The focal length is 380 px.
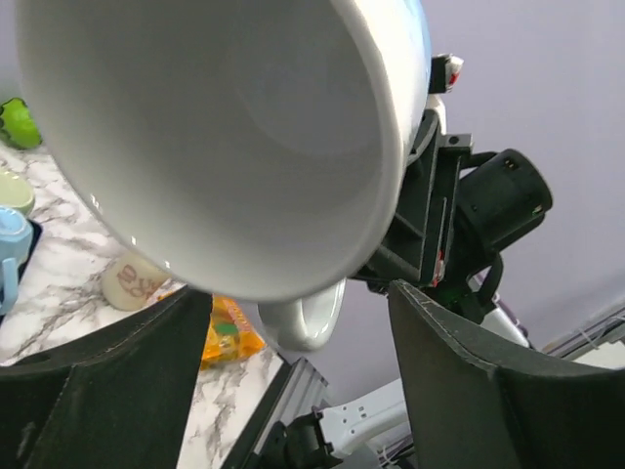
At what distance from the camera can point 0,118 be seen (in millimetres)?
648

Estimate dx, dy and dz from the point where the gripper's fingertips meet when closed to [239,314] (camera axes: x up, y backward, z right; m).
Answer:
(-0.127, -0.596, -0.140)

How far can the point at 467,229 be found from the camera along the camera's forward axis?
0.956 feet

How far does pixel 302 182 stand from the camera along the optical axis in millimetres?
134

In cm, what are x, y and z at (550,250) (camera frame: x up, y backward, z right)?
(-2.2, -71.8, 44.5)

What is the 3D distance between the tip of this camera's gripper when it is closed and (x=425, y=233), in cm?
9.0

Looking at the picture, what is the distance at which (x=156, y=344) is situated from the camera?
3.88 inches

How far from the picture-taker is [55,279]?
1.876 ft

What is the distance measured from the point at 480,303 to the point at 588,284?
0.532 metres

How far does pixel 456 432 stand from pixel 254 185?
9.4cm

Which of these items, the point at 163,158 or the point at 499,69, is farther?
the point at 499,69

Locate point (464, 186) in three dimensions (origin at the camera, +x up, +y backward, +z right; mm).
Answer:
(40, -288, 113)

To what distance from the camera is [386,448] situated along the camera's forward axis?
878 mm

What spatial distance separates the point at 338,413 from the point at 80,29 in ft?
1.879

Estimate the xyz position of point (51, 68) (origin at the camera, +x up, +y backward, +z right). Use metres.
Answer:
(0.039, -0.087, -0.061)

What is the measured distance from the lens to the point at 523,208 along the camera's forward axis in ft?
0.909

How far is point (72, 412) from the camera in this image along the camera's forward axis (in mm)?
65

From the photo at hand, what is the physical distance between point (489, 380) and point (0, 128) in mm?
858

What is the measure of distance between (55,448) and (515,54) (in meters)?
0.789

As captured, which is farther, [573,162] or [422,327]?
[573,162]

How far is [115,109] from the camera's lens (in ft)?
0.346

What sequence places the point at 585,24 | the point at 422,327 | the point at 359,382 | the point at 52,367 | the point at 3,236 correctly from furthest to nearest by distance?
the point at 359,382
the point at 585,24
the point at 3,236
the point at 422,327
the point at 52,367

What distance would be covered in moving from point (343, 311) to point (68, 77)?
0.799 m

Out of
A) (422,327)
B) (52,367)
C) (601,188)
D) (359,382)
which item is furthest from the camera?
(359,382)

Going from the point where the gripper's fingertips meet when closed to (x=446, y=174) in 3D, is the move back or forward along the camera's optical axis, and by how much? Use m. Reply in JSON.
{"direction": "forward", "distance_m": 0.089}

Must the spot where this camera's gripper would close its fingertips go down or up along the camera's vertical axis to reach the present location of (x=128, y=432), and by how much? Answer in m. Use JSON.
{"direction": "down", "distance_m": 0.024}

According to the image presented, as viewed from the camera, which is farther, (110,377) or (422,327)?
(422,327)
